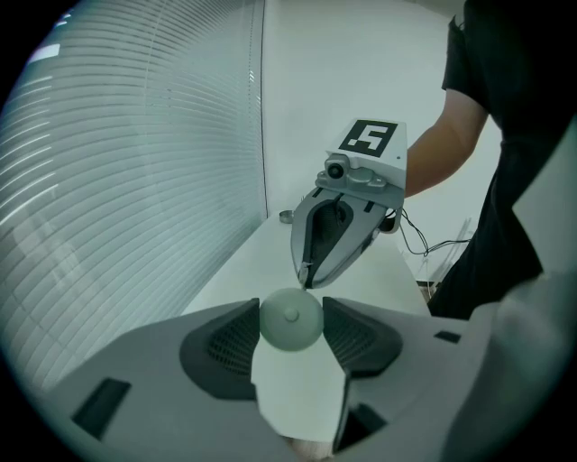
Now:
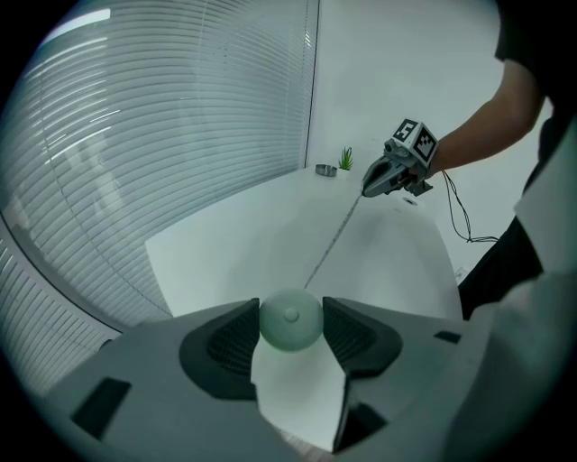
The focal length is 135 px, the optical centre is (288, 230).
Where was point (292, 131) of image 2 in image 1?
[250, 185]
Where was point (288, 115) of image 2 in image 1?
[245, 172]
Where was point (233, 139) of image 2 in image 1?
[197, 217]
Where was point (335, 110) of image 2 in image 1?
[287, 157]
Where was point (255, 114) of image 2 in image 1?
[214, 183]
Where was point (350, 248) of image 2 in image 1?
hidden
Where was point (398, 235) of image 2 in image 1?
[369, 275]
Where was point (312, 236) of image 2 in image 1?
hidden
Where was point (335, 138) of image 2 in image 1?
[291, 184]
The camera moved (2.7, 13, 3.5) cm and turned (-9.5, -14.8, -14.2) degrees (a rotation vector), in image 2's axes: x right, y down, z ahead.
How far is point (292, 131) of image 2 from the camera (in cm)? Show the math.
Same point in image 1: (250, 185)
Lens distortion: too large to triangulate
Depth by eye ~ 54.3 cm
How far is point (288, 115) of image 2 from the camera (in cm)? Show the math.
Same point in image 1: (245, 172)
Lens distortion: too large to triangulate
Depth by eye ~ 48.1 cm
